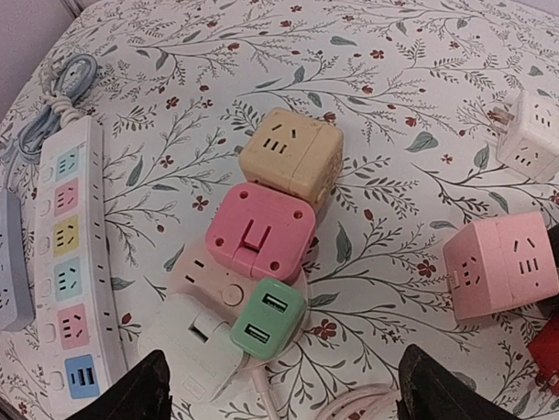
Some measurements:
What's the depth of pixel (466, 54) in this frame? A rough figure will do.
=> Around 30 centimetres.
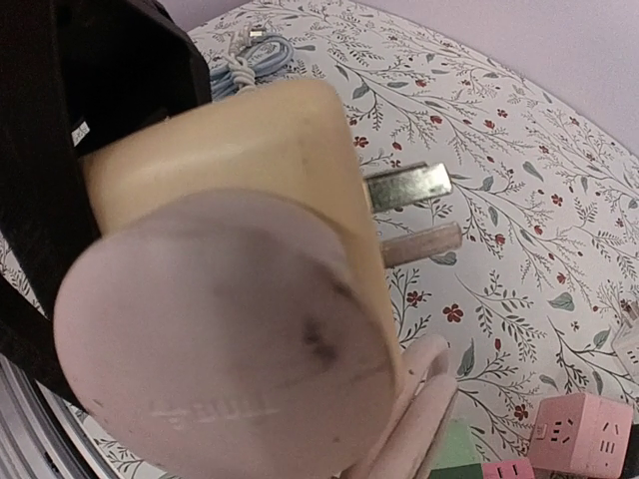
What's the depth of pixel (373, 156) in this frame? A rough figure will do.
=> Around 34 centimetres.
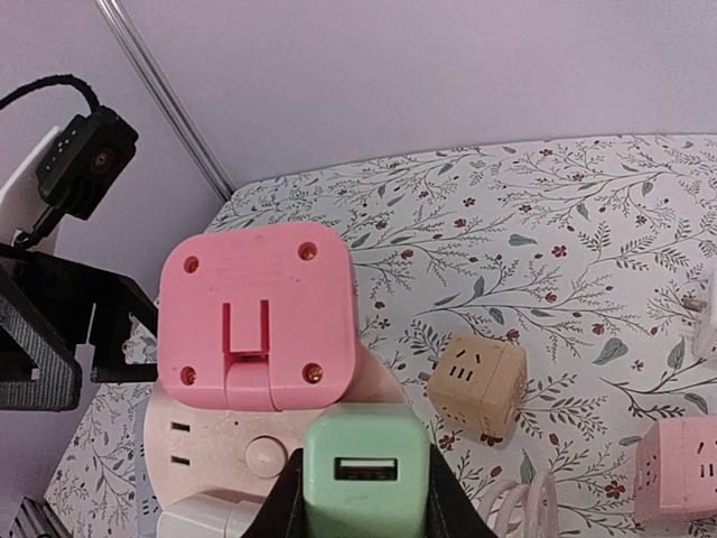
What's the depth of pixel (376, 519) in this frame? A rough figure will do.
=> Around 7 centimetres.
